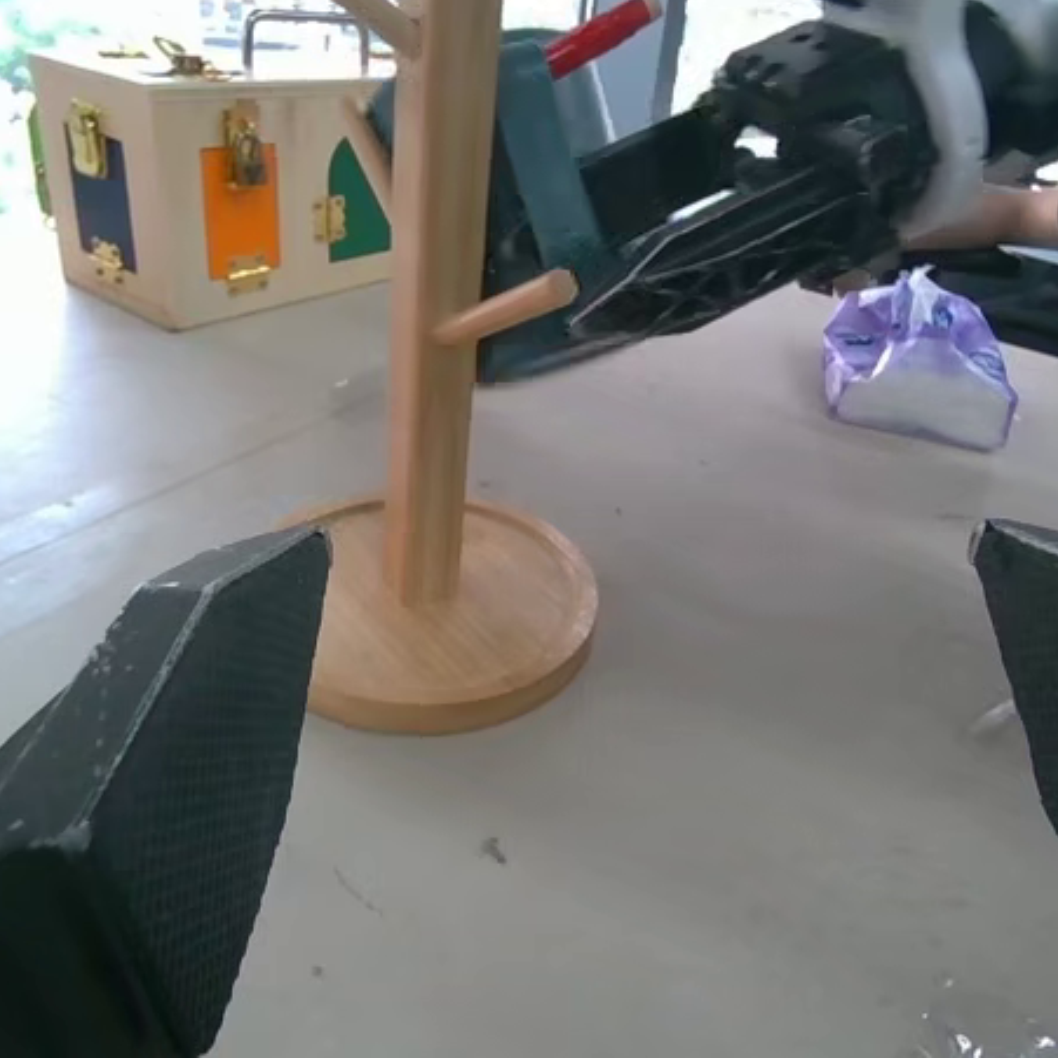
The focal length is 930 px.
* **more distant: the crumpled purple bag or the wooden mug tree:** crumpled purple bag
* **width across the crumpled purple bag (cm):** 10.2
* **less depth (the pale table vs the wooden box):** pale table
